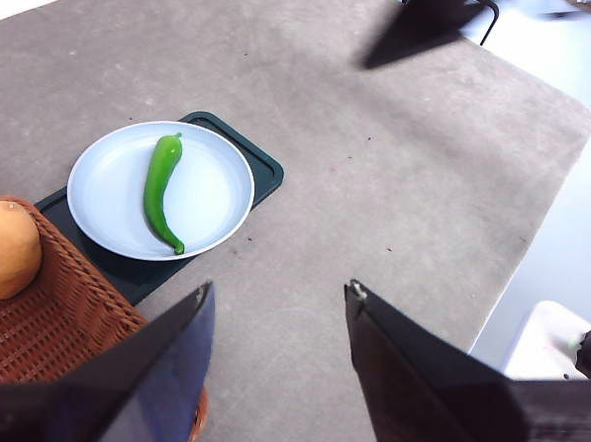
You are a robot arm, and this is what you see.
### Would moving the gripper 9 inches in its pointing direction leave it still before the pepper? (Y/N)
Y.

### Please say distance from gripper finger tip until the plate located at (209, 195). [inches] Round it. Number only.
16

### Relative to my fingertips, how far to the side is the tan potato in inches? Round it. Number only. Positive means right.
-9

### Give the two-axis move, ignoring depth, that centers the gripper on the basket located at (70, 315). [inches] Round it. Number only. Count right and up as positive.
[-8, -7]

